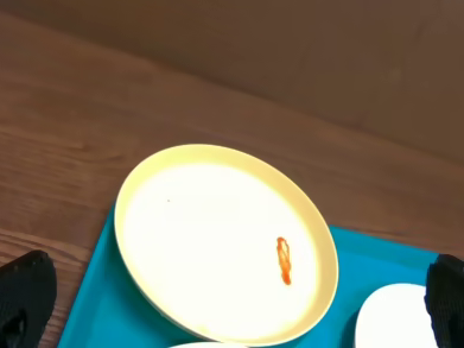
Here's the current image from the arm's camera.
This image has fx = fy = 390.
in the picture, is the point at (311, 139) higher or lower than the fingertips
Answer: Higher
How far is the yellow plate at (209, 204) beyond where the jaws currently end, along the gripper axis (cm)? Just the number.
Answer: 20.8
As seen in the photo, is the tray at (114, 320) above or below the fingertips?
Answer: Below
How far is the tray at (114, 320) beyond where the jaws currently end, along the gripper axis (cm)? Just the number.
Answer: 9.4
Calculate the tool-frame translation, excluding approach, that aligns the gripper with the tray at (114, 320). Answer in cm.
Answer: left: 8.0, down: 13.8
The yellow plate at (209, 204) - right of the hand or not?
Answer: Nope
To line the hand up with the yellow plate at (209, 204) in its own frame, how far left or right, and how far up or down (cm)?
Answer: left: 2.8, down: 13.3
